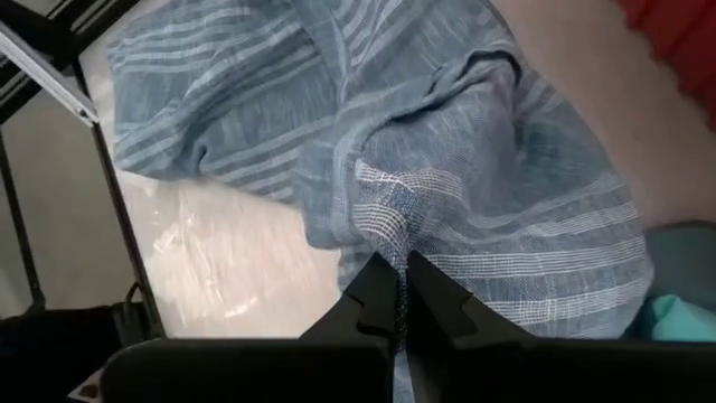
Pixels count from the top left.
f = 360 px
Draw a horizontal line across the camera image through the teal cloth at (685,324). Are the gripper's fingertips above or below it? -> Above.
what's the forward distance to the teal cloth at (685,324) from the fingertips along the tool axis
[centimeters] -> About 6 cm.
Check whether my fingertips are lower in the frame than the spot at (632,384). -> No.
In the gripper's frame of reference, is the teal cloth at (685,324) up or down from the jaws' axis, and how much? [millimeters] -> Down 71 mm.
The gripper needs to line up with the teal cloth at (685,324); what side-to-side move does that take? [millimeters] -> Right 162 mm.
